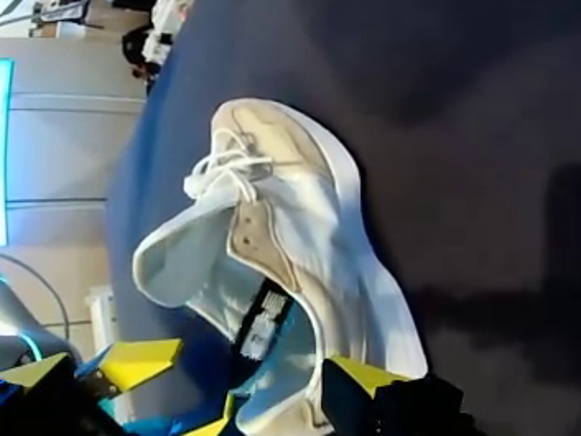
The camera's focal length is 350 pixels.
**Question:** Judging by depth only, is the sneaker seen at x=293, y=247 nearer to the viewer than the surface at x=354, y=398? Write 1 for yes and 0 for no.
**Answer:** 0

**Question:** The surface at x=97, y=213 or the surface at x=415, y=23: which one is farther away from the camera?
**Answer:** surface at x=97, y=213

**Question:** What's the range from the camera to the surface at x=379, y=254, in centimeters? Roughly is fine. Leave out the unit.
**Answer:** 25

